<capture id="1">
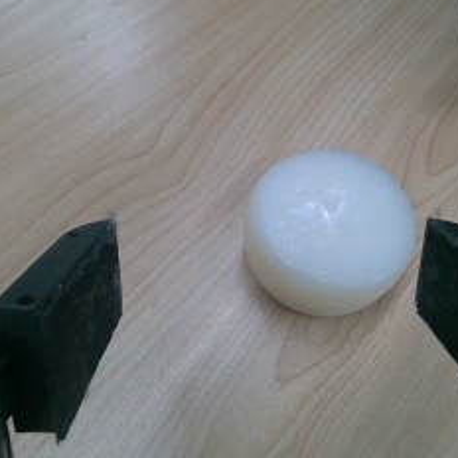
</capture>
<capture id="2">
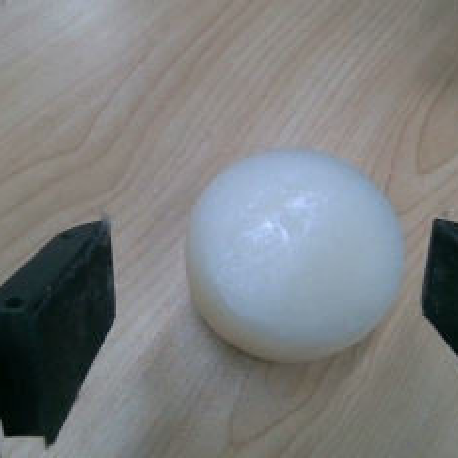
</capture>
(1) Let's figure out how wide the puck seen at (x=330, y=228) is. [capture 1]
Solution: 2.5 in
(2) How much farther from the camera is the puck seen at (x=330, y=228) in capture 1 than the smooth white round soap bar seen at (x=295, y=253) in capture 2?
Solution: 1.5 in
